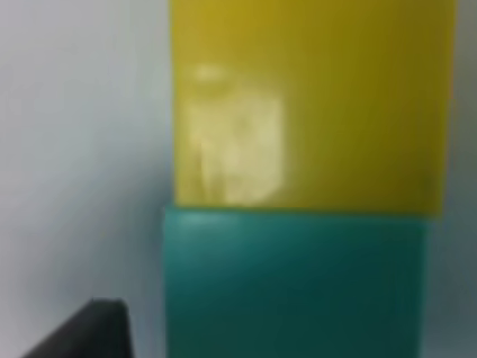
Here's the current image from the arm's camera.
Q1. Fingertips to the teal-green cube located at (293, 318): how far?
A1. Approximately 1.4 centimetres.

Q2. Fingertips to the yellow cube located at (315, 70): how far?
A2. Approximately 4.6 centimetres.

